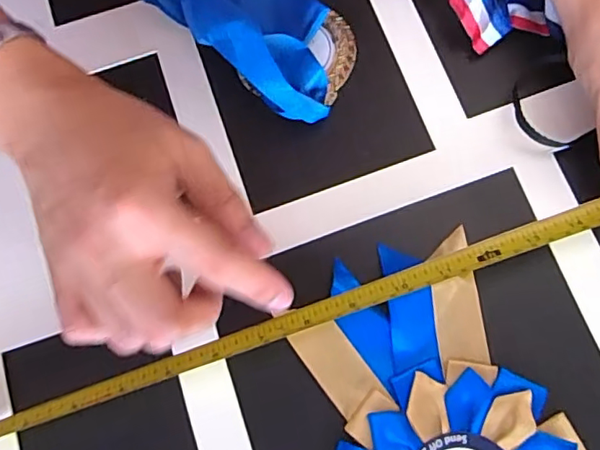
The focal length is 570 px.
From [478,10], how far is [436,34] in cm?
3.0

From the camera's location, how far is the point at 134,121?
0.882 feet

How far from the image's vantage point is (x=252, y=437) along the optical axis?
30.3cm

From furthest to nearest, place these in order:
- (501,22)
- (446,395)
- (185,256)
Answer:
(501,22) > (446,395) > (185,256)

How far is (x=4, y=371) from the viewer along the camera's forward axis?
12.83 inches

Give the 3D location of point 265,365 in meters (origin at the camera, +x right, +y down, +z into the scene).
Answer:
(-0.018, 0.075, 0.311)

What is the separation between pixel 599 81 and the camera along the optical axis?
0.930 ft

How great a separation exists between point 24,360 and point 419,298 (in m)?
0.219

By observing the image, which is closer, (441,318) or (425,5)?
(441,318)

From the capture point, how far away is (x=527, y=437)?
281 millimetres

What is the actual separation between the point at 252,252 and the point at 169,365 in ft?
0.294

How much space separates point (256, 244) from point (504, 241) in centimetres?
13.5

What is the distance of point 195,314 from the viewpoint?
25.6cm

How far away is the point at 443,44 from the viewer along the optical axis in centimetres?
34.5

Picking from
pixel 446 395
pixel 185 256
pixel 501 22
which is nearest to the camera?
pixel 185 256

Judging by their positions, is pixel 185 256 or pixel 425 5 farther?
pixel 425 5

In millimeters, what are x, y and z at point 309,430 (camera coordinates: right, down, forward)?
(6, 107, 300)

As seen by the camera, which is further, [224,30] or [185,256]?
[224,30]

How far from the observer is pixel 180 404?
31.0 cm

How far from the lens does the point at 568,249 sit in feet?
0.997

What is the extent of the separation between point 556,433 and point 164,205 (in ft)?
0.729

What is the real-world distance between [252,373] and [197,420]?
3.6cm

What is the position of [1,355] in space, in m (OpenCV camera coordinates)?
(-0.161, 0.071, 0.329)
